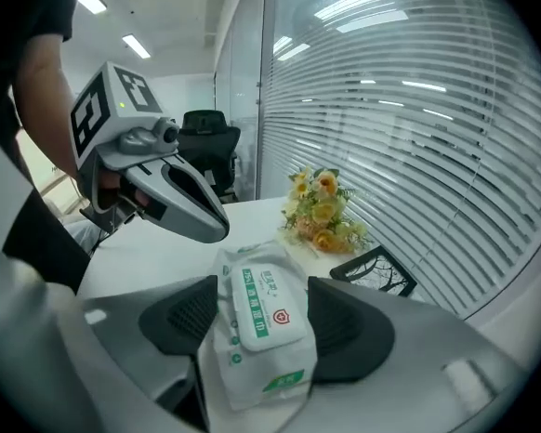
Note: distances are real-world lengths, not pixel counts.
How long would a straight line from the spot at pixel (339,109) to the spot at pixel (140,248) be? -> 0.624 m
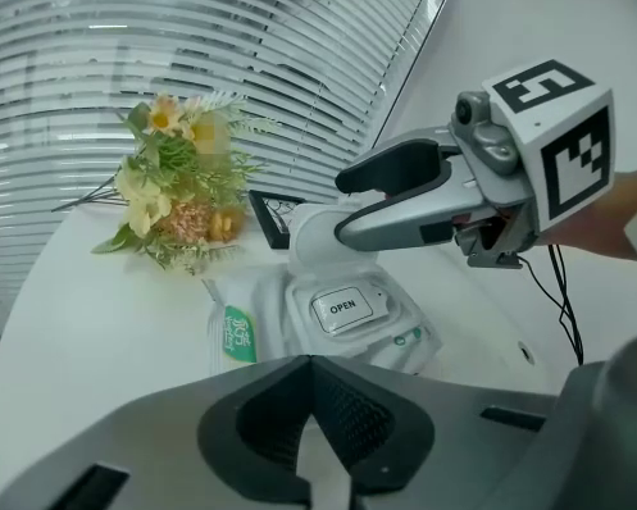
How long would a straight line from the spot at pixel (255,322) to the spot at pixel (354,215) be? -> 0.096 m
